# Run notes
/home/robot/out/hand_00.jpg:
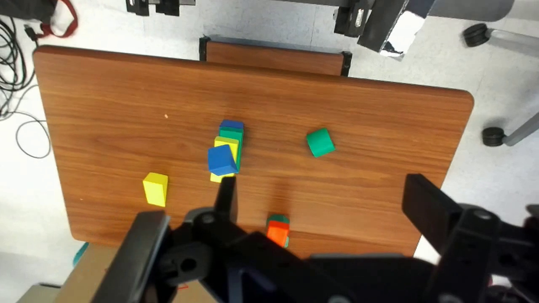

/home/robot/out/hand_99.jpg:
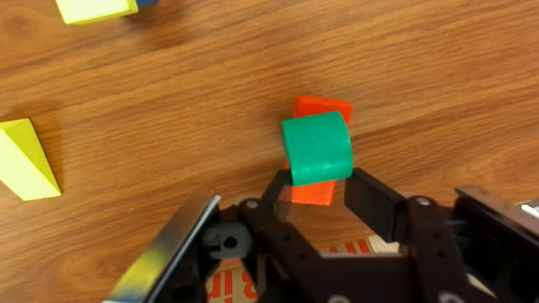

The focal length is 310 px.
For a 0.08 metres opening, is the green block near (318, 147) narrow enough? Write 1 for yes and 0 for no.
1
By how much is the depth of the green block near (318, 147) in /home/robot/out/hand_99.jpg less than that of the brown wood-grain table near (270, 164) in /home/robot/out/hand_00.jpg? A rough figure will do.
0.31 metres
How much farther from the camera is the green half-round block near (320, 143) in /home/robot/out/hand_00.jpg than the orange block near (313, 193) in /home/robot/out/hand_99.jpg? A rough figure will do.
0.24 metres
